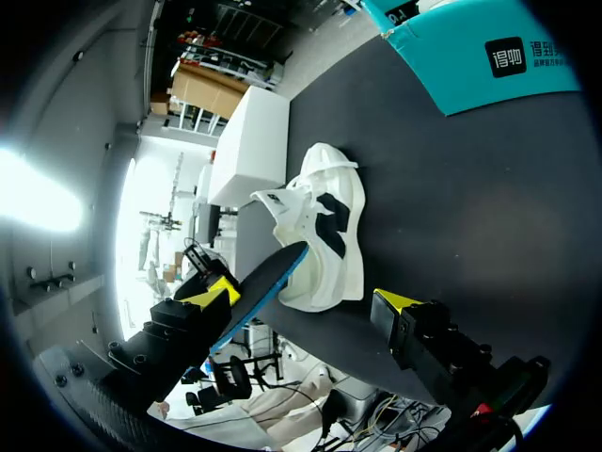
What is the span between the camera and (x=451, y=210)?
7.61 inches

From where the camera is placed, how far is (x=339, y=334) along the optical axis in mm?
314

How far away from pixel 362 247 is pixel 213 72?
11.243ft

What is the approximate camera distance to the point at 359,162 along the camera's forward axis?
0.325m

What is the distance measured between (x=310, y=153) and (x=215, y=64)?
131.43 inches

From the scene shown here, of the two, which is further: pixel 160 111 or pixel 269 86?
pixel 160 111

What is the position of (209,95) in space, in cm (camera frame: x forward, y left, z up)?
(258.7, 156.3, 212.6)

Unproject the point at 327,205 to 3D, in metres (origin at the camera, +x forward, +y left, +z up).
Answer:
(0.294, -0.038, 0.025)

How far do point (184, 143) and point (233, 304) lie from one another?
16.859 ft

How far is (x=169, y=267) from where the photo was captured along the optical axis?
3.360 metres

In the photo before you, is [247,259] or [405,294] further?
[247,259]

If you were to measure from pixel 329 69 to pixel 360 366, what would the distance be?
67.7 cm

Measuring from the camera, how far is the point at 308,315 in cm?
38.9

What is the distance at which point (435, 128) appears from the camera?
0.211m

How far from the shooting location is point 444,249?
0.197 m

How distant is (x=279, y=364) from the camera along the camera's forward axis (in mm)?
1735
